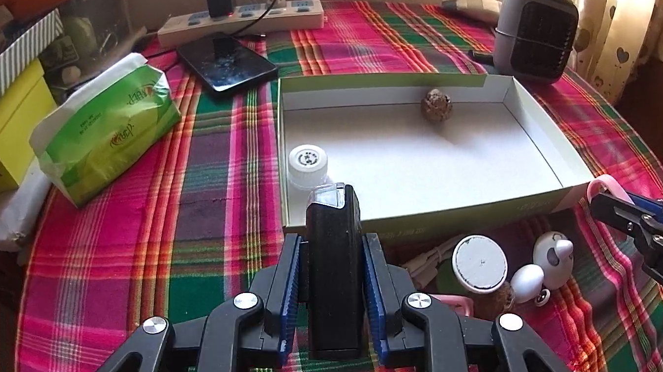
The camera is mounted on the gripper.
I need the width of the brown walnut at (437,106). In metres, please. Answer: I'd put it at 0.028 metres.
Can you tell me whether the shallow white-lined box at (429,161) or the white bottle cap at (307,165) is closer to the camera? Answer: The white bottle cap, it seems.
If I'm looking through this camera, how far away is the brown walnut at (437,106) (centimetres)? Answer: Somewhere near 24.7 centimetres.
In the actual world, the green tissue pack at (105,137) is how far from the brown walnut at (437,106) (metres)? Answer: About 0.282 metres.
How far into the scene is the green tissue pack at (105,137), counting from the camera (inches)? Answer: 7.8 inches, roughly.
